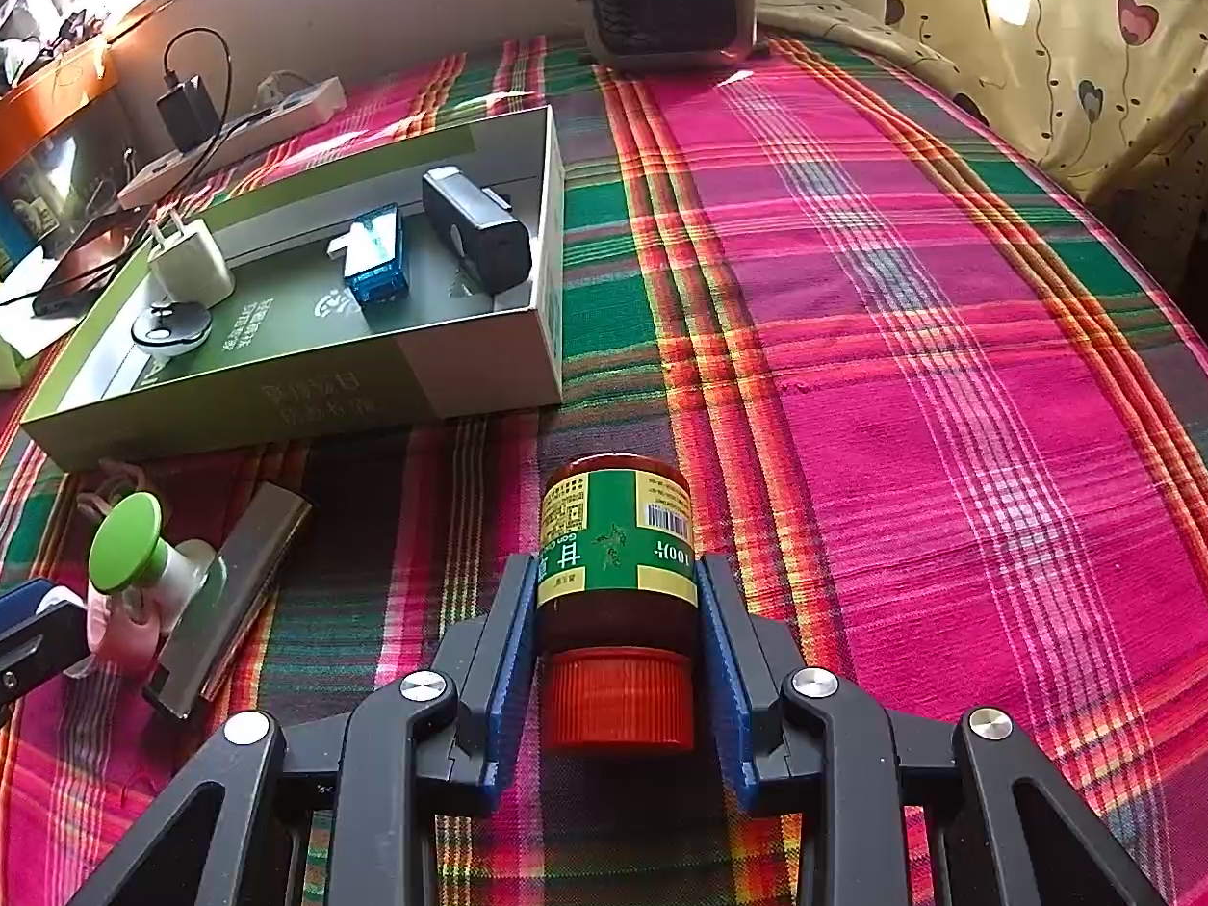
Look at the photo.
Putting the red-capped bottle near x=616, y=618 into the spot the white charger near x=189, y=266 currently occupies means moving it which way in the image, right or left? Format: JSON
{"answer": "left"}

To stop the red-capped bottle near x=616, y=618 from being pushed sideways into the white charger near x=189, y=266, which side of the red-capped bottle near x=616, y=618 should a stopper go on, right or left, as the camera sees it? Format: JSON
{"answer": "left"}

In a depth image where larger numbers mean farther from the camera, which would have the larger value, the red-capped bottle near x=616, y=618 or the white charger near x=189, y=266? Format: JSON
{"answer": "the white charger"}

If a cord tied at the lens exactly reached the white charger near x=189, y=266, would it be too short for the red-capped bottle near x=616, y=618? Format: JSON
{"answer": "no"}

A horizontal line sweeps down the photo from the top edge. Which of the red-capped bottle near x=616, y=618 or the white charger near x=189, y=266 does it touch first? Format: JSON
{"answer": "the white charger"}

